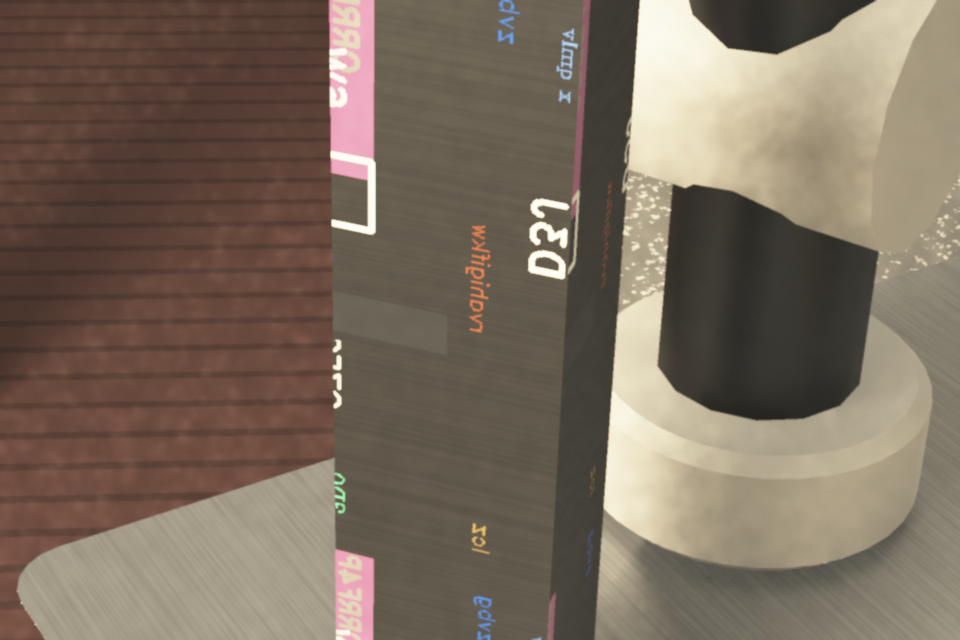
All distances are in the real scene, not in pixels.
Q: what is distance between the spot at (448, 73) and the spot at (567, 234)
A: 3.5 cm
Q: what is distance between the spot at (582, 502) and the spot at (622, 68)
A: 9.3 cm
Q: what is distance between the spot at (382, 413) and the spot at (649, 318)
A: 16.7 cm
